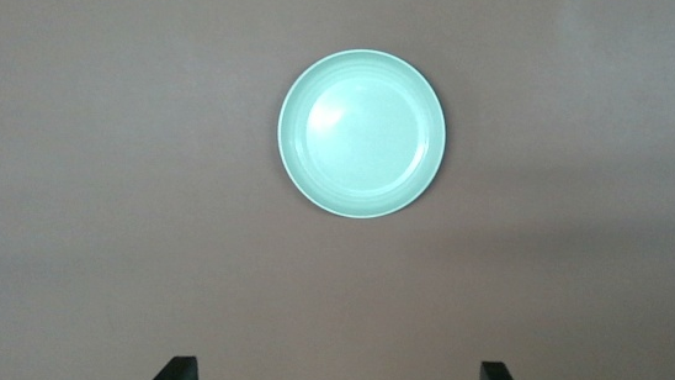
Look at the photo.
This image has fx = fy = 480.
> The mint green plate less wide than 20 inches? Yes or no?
yes
